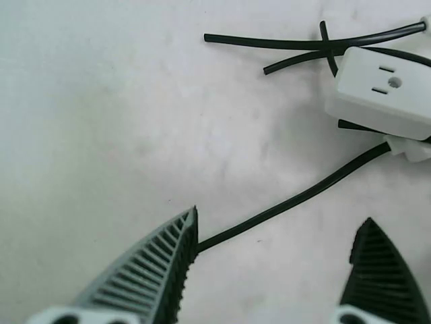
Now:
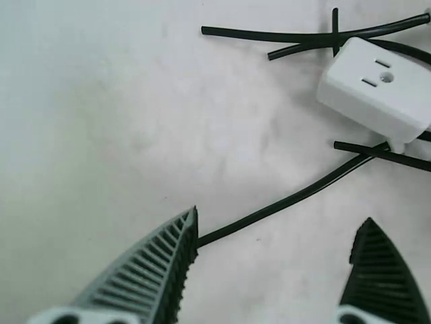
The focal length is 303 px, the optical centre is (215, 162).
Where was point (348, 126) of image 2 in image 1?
[346, 131]
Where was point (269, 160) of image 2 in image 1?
[269, 164]
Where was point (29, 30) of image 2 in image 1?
[36, 36]
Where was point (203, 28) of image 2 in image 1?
[205, 35]
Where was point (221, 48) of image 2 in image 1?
[223, 56]
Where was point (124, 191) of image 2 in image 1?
[128, 193]
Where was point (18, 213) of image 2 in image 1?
[23, 215]
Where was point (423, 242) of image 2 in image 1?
[420, 244]
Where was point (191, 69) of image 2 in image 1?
[194, 75]
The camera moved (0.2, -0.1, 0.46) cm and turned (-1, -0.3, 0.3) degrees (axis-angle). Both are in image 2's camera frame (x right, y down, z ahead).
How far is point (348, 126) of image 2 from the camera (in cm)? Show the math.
Match in image 1: (346, 131)
Lens distortion: small
Without the rotation = (346, 131) rotated by (1, 0.3, -0.3) degrees = (348, 125)
Disparity in y = 125 - 126 = -1 px, too small to triangulate
Estimated depth ~ 16.9 cm
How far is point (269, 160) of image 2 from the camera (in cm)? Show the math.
Match in image 1: (269, 164)
Lens distortion: small
Without the rotation = (269, 164) rotated by (1, 0.3, -0.3) degrees = (271, 158)
Disparity in x = 271 - 269 = 2 px, too small to triangulate
Estimated depth ~ 17.2 cm
